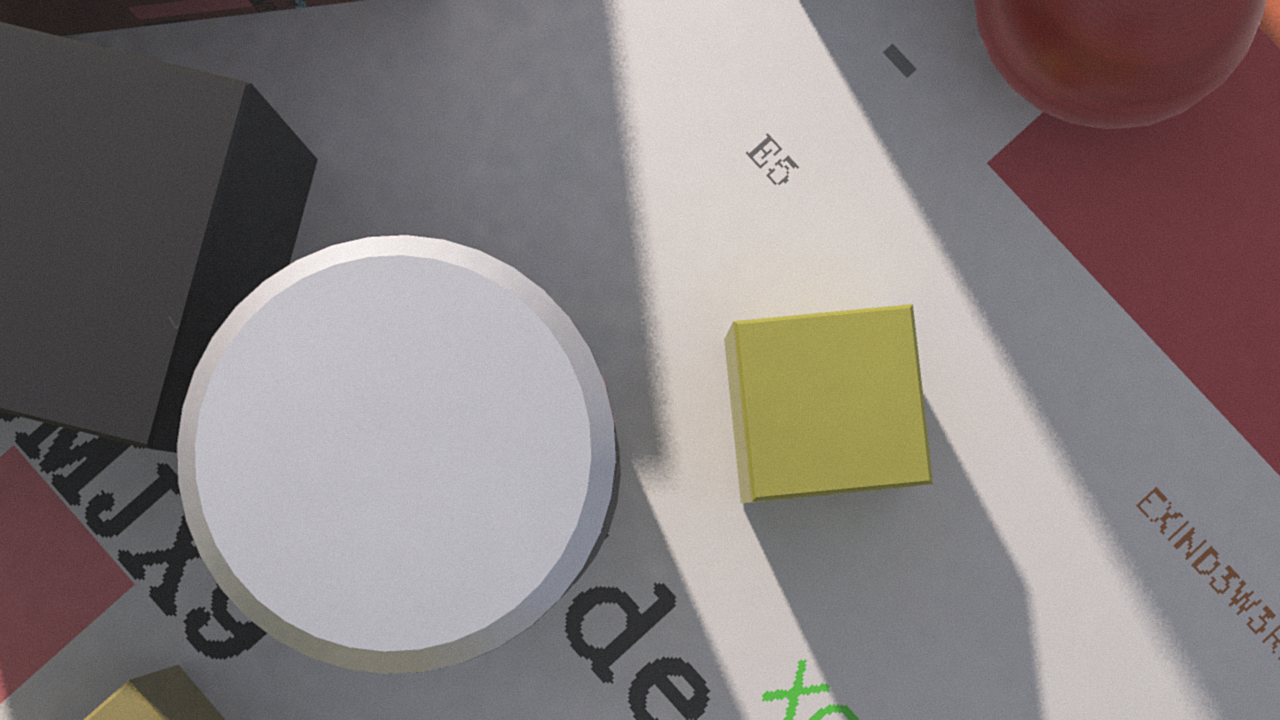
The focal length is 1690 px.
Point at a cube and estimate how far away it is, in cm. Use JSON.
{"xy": [827, 403], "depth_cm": 35.5}
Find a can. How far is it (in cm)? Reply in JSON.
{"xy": [397, 455], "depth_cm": 28.2}
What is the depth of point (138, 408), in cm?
32.1
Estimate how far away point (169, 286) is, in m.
0.324
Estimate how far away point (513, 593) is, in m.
0.280
